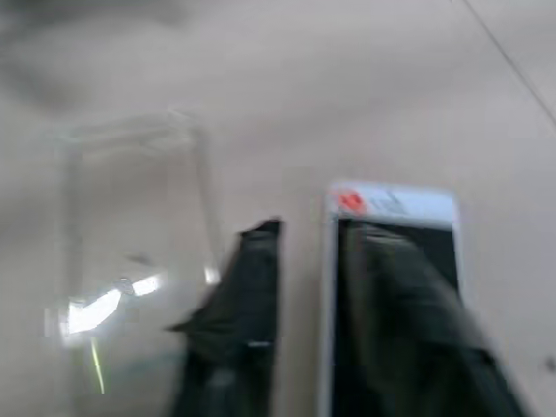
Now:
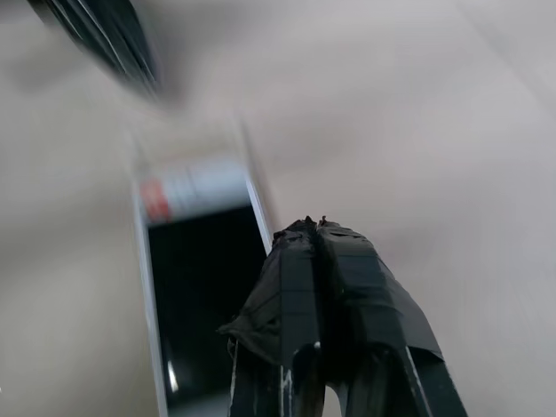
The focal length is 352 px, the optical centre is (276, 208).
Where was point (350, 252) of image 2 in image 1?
on the gripper
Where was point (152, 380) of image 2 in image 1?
out of view
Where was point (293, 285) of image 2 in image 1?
on the gripper
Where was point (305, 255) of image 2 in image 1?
on the gripper
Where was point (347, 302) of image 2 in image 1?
on the gripper
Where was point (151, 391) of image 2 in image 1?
out of view
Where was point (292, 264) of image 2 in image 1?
on the gripper
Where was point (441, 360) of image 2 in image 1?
on the gripper
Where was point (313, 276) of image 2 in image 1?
on the gripper
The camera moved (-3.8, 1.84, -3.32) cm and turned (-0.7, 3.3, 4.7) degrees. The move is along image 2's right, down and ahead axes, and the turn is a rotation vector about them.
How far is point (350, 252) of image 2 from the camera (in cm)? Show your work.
Match in image 1: it moves with the camera, so can't triangulate
Depth by eye ≈ 7.1 cm
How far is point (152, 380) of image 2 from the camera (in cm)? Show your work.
Match in image 1: out of view, so can't triangulate
Depth by eye ≈ 13.5 cm
